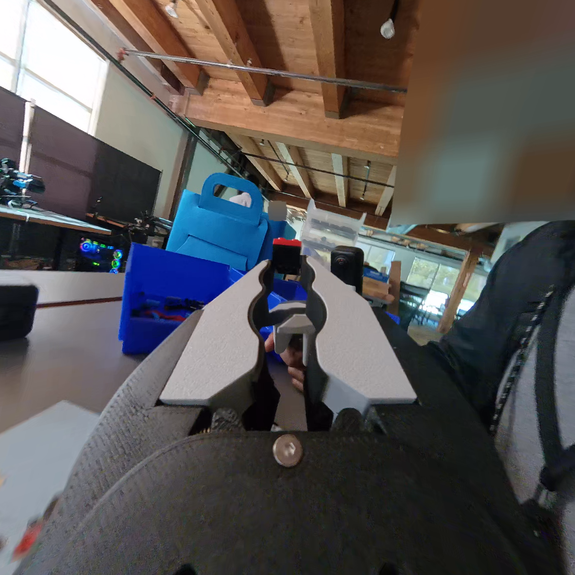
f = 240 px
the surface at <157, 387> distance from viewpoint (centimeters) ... 6.7
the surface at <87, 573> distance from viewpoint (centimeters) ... 3.7
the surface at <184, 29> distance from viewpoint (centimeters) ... 326.0
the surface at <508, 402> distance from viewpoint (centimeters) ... 25.1
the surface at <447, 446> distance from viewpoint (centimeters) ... 5.4
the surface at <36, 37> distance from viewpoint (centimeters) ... 267.3
